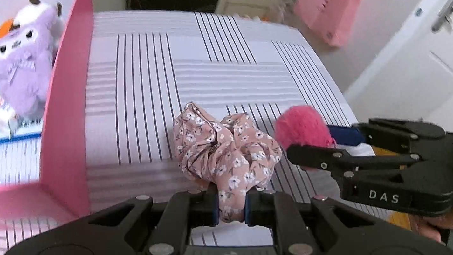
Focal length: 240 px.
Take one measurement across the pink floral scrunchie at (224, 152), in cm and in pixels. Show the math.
Real span ≈ 5.3 cm
Edges: (196, 182), (252, 121)
Apparent span = √((252 − 196)² + (182 − 121)²) = 83 px
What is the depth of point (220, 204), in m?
0.11
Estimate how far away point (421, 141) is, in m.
0.15
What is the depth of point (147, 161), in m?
0.21
